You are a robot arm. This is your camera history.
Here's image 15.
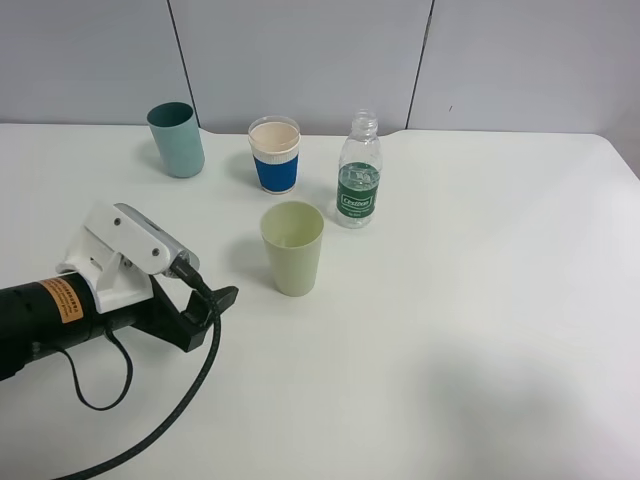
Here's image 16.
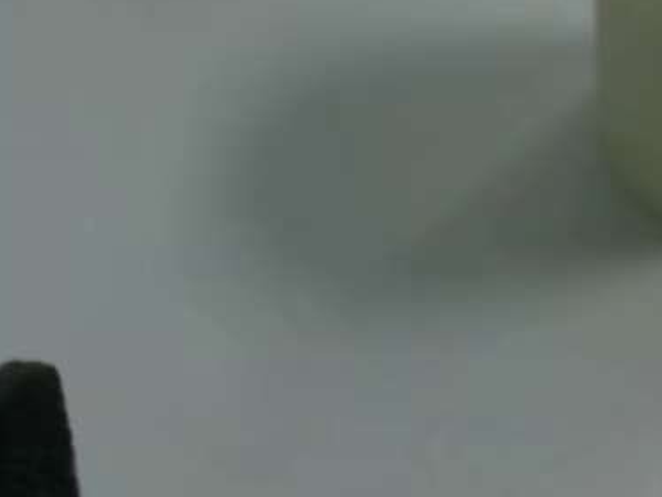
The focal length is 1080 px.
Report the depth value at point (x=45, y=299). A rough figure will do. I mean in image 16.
approximately 6 in
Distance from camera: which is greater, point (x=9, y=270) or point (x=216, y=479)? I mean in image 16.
point (x=9, y=270)
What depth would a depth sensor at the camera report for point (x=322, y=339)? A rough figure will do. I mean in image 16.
approximately 5 in
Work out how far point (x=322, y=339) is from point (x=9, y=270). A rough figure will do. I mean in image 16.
approximately 2 in
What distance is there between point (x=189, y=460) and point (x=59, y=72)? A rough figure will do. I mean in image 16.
approximately 3 in
